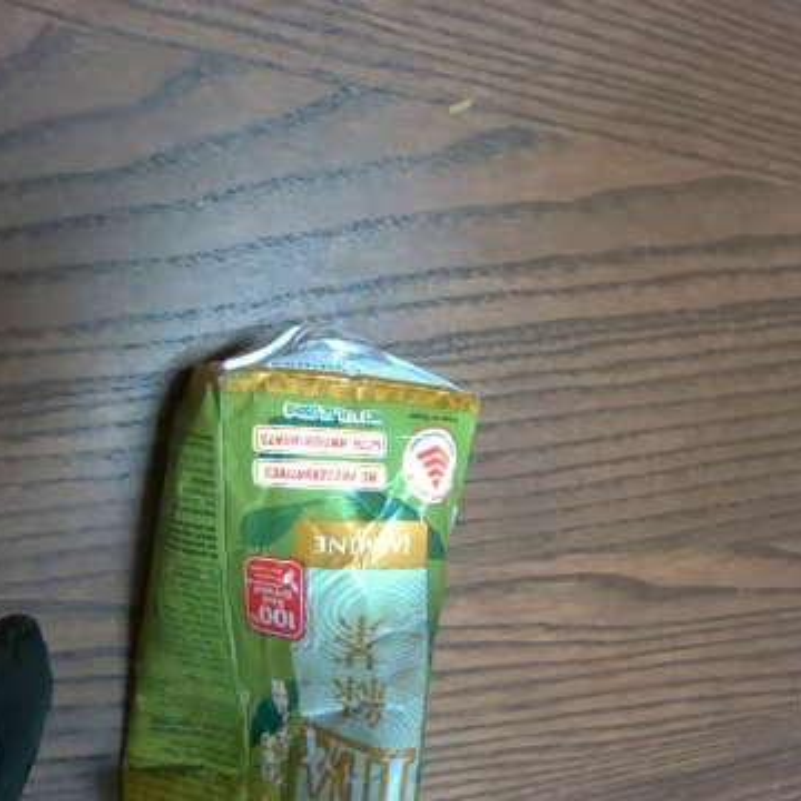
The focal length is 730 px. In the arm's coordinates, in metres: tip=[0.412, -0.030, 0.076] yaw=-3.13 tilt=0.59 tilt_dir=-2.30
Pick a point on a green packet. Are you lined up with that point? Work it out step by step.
Green packet: at (321, 443)
Going straight down, the gripper lands at: (324, 584)
Offset right in the picture ~ 0.000 m
Offset up in the picture ~ 0.025 m
Picture right, in the arm's axes = (cos(yaw), sin(yaw)) = (cos(-3.13), sin(-3.13)) = (-1.000, -0.012)
Picture up, in the arm's axes = (-sin(yaw), cos(yaw)) = (0.012, -1.000)
Move = offset right * picture right + offset up * picture up = 0.000 * (-1.000, -0.012) + 0.025 * (0.012, -1.000) = (0.000, -0.025) m
Target = tip + move = (0.412, -0.030) + (0.000, -0.025) = (0.412, -0.055) m
Distance to move = sqrt(0.000**2 + (-0.025)**2) = 0.025 m
Lined up (within 0.02 m)? 0.025 >= 0.02, so no
